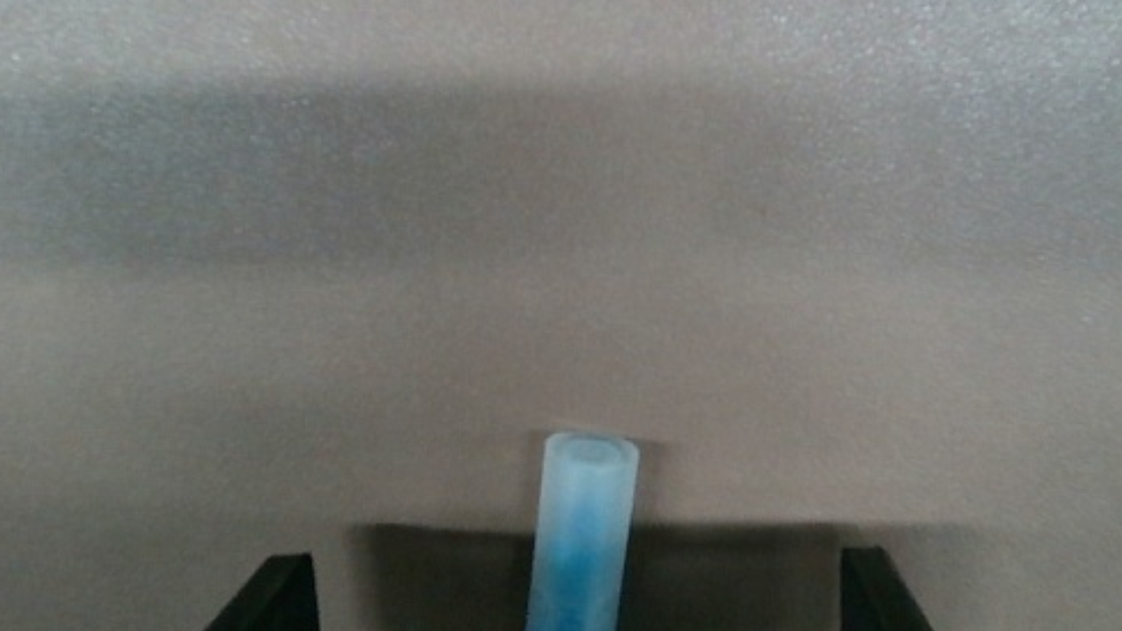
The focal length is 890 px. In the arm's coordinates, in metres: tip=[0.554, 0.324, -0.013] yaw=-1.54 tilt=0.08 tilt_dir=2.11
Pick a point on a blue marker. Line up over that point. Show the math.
Blue marker: pixel (590, 469)
Going straight down, the gripper lands at: (580, 565)
Error right in the picture ~ 0.005 m
Error up in the picture ~ 0.026 m
Picture right, in the arm's axes = (cos(yaw), sin(yaw)) = (cos(-1.54), sin(-1.54)) = (0.031, -1.000)
Picture up, in the arm's axes = (-sin(yaw), cos(yaw)) = (1.000, 0.031)
Move = error right * picture right + error up * picture up = 0.005 * (0.031, -1.000) + 0.026 * (1.000, 0.031) = (0.026, -0.004) m
New position = tip + move = (0.554, 0.324) + (0.026, -0.004) = (0.580, 0.320) m
Distance to move = sqrt(0.026**2 + (-0.004)**2) = 0.026 m
Lined up before the move (within 0.02 m)? 0.026 >= 0.02, so no
